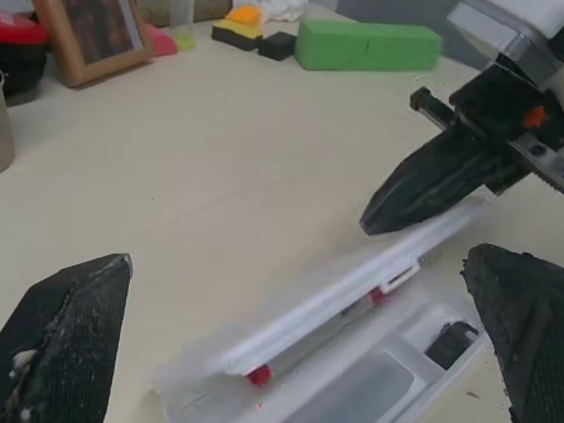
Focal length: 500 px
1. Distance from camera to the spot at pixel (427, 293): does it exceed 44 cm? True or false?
False.
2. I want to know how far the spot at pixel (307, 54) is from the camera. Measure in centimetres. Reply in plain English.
The distance from the camera to the spot at pixel (307, 54) is 68.4 cm.
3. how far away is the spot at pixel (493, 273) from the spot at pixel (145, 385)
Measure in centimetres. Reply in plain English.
The distance of the spot at pixel (145, 385) from the spot at pixel (493, 273) is about 22.0 cm.
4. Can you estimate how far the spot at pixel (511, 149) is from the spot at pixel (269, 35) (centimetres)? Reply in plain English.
Straight-line distance, the spot at pixel (269, 35) to the spot at pixel (511, 149): 53.2 cm.
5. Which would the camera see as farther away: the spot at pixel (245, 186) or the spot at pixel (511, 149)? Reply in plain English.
Seen from the camera, of the spot at pixel (245, 186) and the spot at pixel (511, 149) the further one is the spot at pixel (245, 186).
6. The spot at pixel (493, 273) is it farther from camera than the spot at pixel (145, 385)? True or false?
False.
